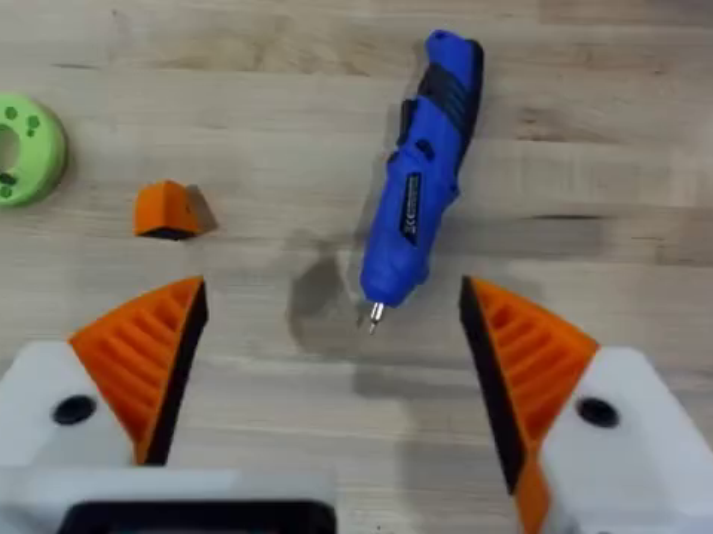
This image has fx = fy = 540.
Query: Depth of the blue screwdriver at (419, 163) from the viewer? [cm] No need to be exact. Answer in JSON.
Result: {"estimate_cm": 39}
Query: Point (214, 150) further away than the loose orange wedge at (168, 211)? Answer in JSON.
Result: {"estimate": true}
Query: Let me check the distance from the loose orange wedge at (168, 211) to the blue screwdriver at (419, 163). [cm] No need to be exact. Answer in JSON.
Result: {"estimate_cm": 18}
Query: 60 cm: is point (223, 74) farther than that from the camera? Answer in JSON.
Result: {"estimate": false}
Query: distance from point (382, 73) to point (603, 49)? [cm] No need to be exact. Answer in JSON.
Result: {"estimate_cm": 17}
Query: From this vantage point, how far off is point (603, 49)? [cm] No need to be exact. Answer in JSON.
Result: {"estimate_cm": 43}
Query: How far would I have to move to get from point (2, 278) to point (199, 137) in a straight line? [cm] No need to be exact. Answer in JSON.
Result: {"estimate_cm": 20}
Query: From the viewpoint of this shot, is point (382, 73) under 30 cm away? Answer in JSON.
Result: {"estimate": false}
